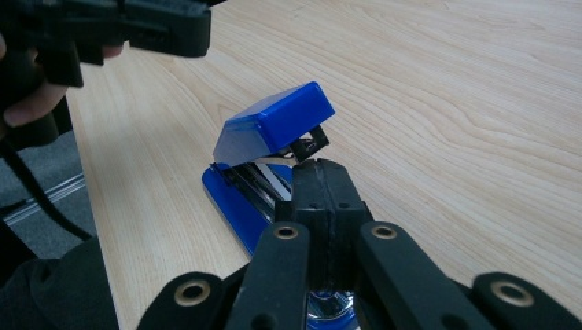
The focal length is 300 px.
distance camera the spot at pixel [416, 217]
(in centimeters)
16.7 cm
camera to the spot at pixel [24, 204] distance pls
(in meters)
1.172 m
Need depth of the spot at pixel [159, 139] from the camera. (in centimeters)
26.3 cm
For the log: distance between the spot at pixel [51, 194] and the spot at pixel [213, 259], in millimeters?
1385 mm
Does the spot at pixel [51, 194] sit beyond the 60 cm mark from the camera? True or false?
true
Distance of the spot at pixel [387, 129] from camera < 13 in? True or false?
true
